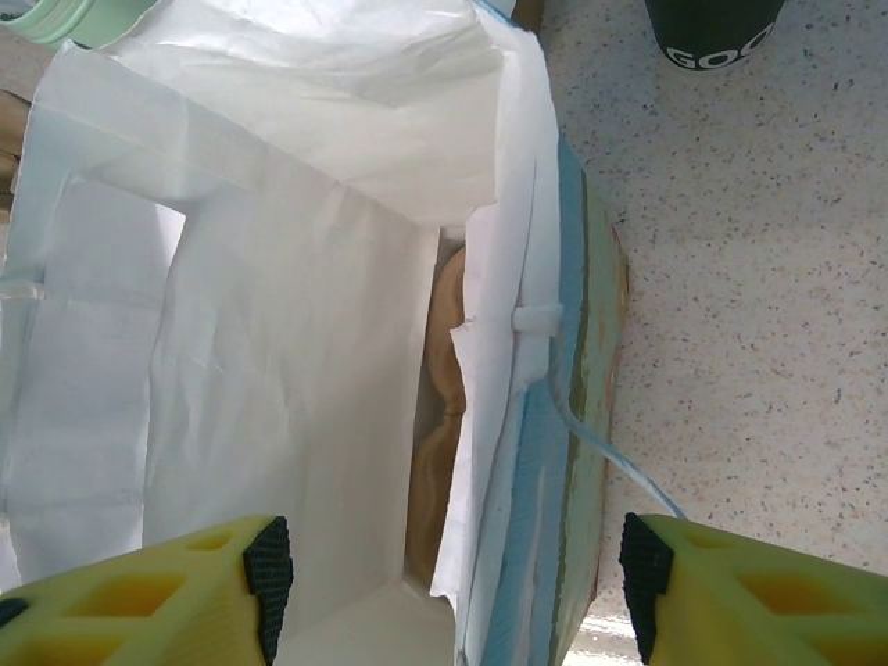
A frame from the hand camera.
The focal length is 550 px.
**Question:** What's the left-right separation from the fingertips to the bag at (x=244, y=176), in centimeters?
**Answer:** left 7.7 cm

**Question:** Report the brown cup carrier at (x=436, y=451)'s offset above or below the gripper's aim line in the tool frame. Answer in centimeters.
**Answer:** down 13.6 cm

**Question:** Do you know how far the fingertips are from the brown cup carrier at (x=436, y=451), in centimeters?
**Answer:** 24.0 cm

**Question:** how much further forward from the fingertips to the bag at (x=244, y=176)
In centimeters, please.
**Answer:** 13.9 cm

